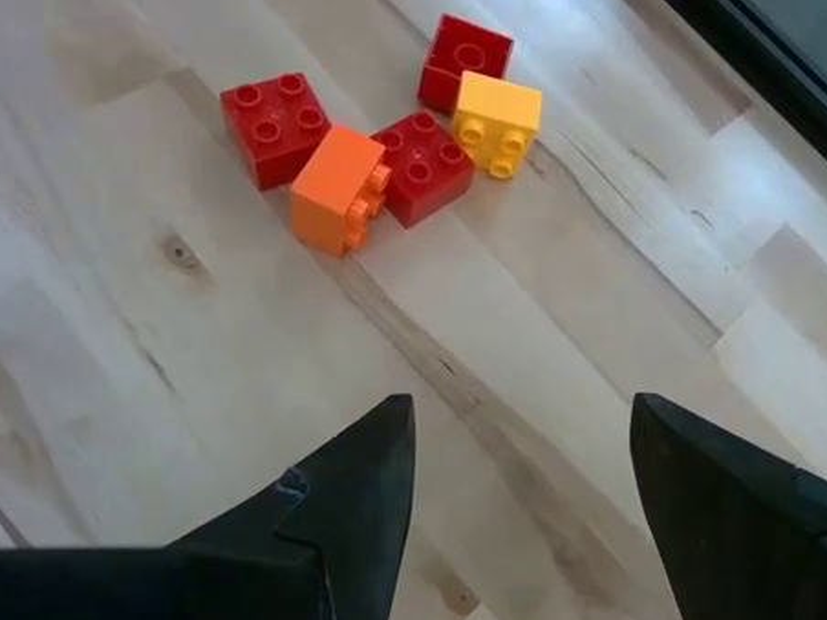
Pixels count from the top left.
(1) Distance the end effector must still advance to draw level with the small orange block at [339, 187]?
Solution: 10.2 centimetres
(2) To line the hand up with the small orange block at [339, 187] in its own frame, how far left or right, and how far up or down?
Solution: left: 5.7 centimetres, up: 2.9 centimetres
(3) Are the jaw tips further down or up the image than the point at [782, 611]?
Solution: up
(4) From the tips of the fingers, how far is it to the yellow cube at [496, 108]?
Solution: 15.0 centimetres
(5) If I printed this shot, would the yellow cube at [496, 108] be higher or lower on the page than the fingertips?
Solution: higher
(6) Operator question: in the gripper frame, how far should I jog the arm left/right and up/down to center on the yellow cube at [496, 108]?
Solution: left: 0.5 centimetres, up: 5.2 centimetres
